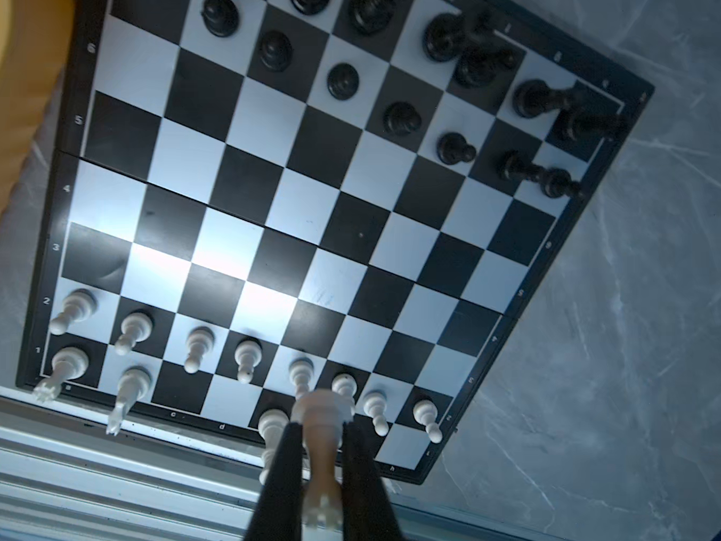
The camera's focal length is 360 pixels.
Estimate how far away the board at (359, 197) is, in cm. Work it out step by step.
Real size ≈ 28.2 cm
Edges: (59, 125), (561, 246)
Size in pixels = √((561 - 59)² + (246 - 125)²) = 516 px
Depth = focal length × real size / size in pixels = 360 × 28.2 / 516 = 19.7 cm
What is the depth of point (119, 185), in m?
0.185
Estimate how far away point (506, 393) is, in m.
0.272
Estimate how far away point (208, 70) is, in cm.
17.2
